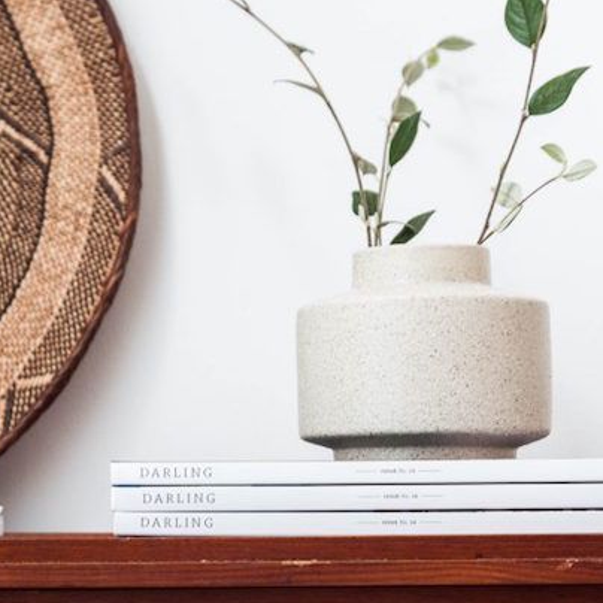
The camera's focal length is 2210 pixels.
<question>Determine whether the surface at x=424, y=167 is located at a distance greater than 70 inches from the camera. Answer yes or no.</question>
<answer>no</answer>
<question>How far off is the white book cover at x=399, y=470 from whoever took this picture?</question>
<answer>It's about 42.5 inches away.</answer>
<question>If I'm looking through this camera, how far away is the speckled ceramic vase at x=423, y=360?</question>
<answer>Close to 45.0 inches.</answer>
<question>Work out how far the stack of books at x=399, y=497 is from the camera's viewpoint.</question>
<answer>42.5 inches or so.</answer>
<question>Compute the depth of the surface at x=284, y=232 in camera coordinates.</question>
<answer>About 55.0 inches from the camera.</answer>
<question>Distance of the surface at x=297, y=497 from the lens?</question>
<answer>Approximately 42.6 inches.</answer>
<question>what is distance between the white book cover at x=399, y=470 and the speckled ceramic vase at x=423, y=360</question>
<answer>Straight line: 3.5 inches.</answer>
